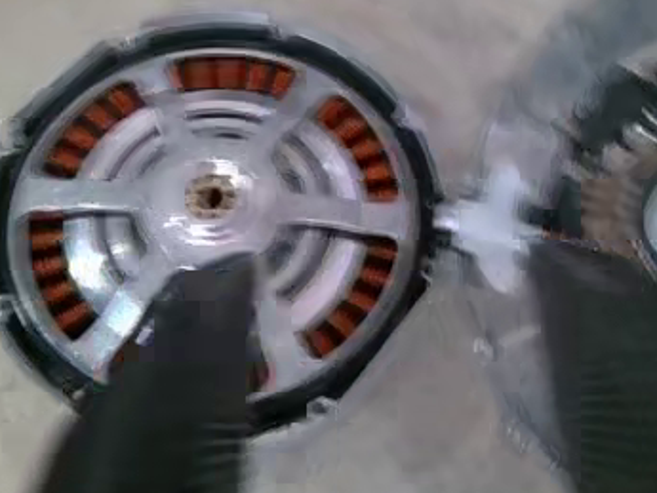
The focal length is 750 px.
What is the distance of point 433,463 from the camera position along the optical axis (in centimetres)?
16.5

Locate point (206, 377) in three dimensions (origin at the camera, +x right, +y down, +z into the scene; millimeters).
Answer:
(-12, 13, 74)

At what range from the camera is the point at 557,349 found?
0.087 m

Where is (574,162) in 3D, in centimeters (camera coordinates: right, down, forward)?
(4.0, -1.4, 12.1)

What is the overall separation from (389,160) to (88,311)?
6.9cm

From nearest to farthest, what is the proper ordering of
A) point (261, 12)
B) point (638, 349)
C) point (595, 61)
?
1. point (638, 349)
2. point (595, 61)
3. point (261, 12)

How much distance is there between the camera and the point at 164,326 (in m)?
0.081

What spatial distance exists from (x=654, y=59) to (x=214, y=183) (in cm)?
8.7

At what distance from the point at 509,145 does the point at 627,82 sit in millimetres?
21

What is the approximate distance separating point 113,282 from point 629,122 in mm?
100

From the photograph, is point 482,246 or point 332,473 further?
point 332,473

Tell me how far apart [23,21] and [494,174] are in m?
0.144

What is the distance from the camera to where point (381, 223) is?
0.154m

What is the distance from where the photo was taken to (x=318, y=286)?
0.499ft

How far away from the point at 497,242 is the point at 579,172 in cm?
1.7

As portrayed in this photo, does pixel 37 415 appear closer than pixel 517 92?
No

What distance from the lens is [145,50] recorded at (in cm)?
16.3

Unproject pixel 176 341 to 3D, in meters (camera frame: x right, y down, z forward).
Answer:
(-0.016, 0.010, 0.078)

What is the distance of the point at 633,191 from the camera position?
0.373 feet

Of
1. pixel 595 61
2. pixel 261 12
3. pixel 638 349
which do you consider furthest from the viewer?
pixel 261 12

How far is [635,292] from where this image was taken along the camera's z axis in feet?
0.254

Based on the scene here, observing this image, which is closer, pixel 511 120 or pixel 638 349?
pixel 638 349

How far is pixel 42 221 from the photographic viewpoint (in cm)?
15.3
